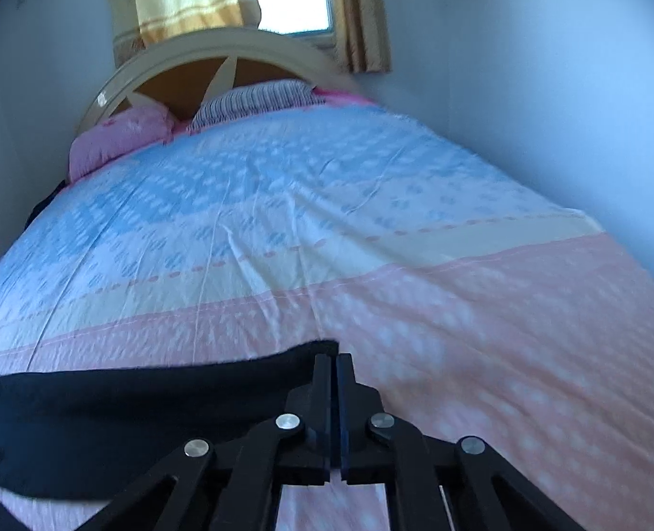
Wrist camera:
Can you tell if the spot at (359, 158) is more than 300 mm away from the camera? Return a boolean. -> True
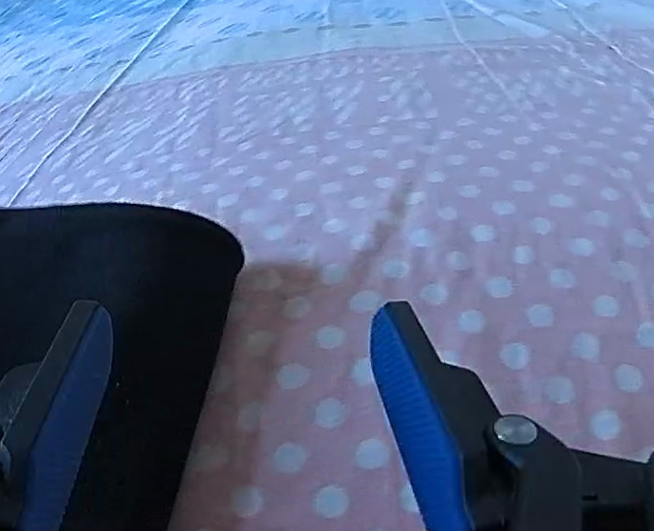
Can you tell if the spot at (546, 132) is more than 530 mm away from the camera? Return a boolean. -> False
